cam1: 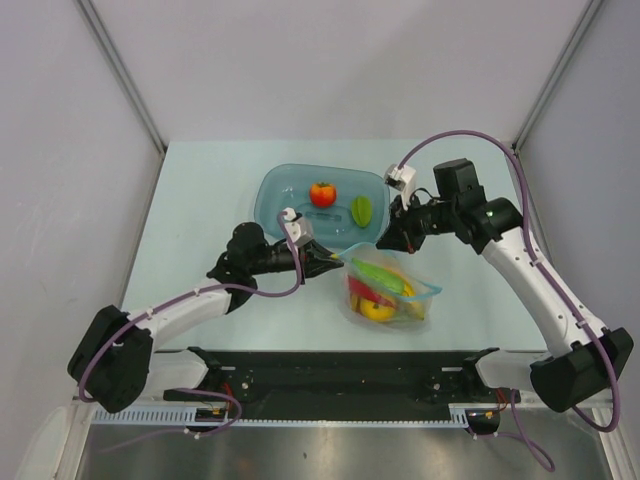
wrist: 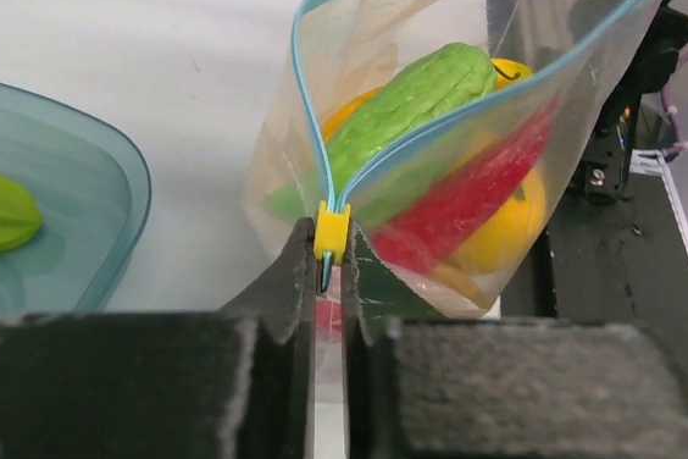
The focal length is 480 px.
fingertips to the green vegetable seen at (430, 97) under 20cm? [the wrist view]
yep

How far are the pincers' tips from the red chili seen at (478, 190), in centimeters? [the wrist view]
approx. 8.2cm

